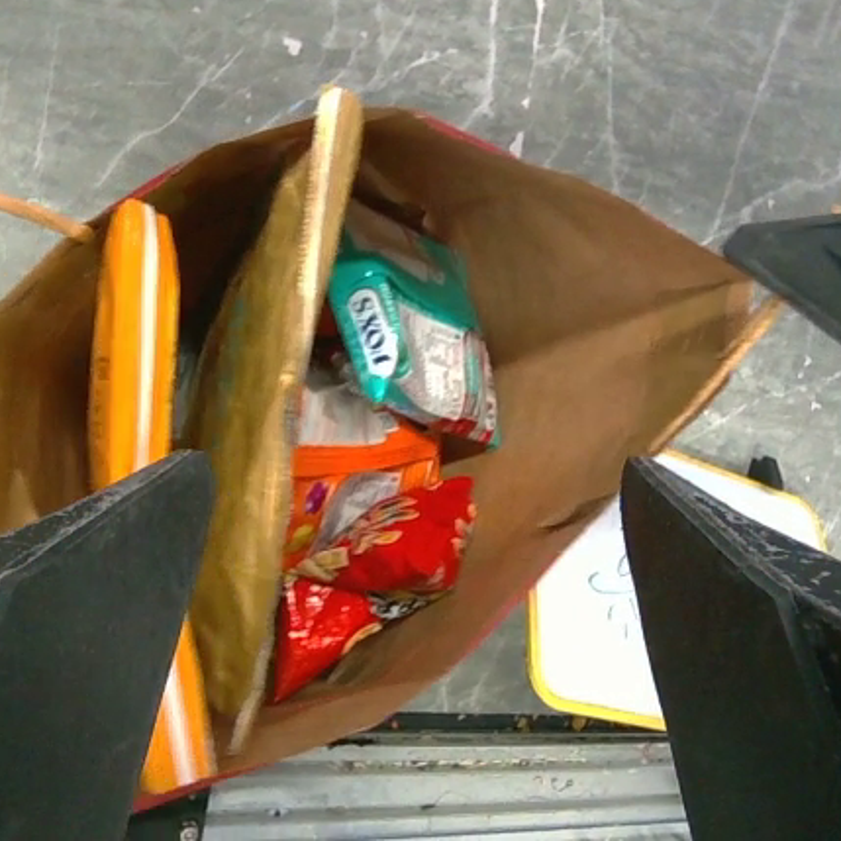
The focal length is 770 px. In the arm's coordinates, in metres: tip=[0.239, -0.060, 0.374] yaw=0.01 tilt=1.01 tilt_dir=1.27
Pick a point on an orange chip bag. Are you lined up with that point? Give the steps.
Orange chip bag: at (361, 457)
Going straight down, the gripper lands at: (199, 441)
Error right in the image ≈ 0.057 m
Error up in the image ≈ -0.006 m
Image right, in the arm's axes = (cos(yaw), sin(yaw)) = (cos(0.01), sin(0.01)) = (1.000, 0.010)
Image up, in the arm's axes = (-sin(yaw), cos(yaw)) = (-0.010, 1.000)
Move = error right × image right + error up × image up = 0.057 × (1.000, 0.010) + (-0.006) × (-0.010, 1.000) = (0.057, -0.005) m
New position = tip + move = (0.239, -0.060) + (0.057, -0.005) = (0.296, -0.065) m
Distance to move = √(0.057² + (-0.005)²) = 0.057 m
Lined up (within 0.02 m)? 0.057 ≥ 0.02, so no
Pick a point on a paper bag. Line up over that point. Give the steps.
Paper bag: at (614, 322)
Going straight down, the gripper lands at: (199, 441)
Error right in the image ≈ 0.166 m
Error up in the image ≈ 0.060 m
Image right, in the arm's axes = (cos(yaw), sin(yaw)) = (cos(0.01), sin(0.01)) = (1.000, 0.010)
Image up, in the arm's axes = (-sin(yaw), cos(yaw)) = (-0.010, 1.000)
Move = error right × image right + error up × image up = 0.166 × (1.000, 0.010) + 0.060 × (-0.010, 1.000) = (0.165, 0.062) m
New position = tip + move = (0.239, -0.060) + (0.165, 0.062) = (0.404, 0.002) m
Distance to move = √(0.165² + 0.062²) = 0.176 m
Lined up before moving (within 0.02 m)? 0.176 ≥ 0.02, so no
